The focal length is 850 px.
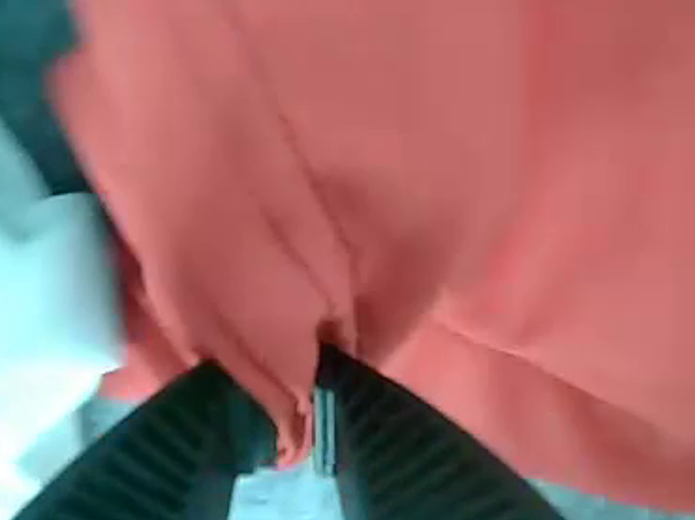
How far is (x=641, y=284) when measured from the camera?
15.4 centimetres

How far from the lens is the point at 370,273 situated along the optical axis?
14.7 centimetres

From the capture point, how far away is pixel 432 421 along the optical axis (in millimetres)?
110

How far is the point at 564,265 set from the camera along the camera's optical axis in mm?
152

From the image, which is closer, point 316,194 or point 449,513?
point 449,513

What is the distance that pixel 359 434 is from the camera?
0.365 ft

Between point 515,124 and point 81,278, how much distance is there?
0.07 meters

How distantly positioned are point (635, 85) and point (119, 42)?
0.08 meters

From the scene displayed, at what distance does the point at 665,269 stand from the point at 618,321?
13 mm

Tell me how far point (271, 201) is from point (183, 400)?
3.9 centimetres

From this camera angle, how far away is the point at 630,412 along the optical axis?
0.557 feet

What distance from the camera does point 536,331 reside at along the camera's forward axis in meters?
0.16

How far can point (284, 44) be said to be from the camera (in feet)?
0.43

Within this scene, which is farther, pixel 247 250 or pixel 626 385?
pixel 626 385

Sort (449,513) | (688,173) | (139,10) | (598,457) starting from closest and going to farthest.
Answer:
1. (449,513)
2. (139,10)
3. (688,173)
4. (598,457)

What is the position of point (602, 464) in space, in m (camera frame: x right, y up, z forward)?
(0.052, -0.042, 0.176)

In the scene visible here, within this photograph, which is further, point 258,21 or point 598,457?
point 598,457

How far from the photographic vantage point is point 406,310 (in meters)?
0.15

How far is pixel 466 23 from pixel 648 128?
37 mm

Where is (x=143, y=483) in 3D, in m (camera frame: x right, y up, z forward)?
(-0.024, -0.026, 0.099)

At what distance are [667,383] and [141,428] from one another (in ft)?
0.34

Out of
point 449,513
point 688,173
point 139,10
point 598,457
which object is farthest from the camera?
point 598,457

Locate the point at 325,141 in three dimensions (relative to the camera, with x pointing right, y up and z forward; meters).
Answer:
(-0.004, 0.019, 0.138)
